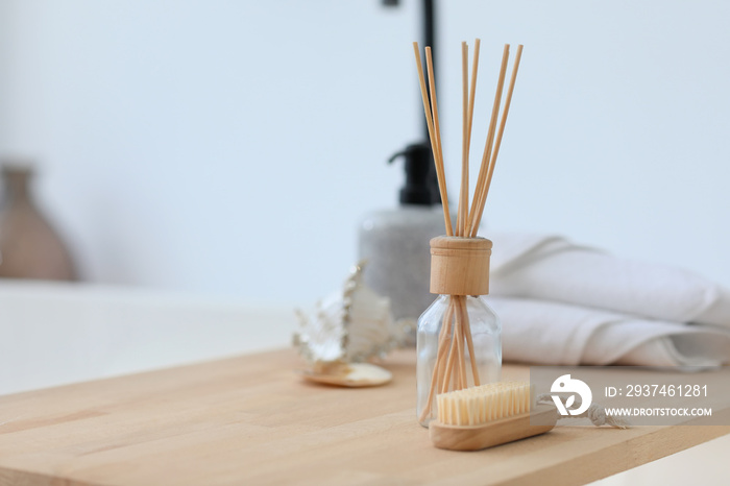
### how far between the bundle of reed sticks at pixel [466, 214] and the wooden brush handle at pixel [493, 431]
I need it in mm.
Approx. 150 millimeters.

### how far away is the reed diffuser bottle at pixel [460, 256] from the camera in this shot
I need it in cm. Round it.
Approx. 96 centimeters.

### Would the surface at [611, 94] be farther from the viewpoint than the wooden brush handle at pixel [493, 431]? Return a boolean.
True

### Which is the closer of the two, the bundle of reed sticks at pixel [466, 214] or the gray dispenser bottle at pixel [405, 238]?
The bundle of reed sticks.

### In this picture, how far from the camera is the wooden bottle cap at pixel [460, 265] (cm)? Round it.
Approx. 96 centimeters.

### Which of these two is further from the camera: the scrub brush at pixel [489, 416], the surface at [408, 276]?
The surface at [408, 276].

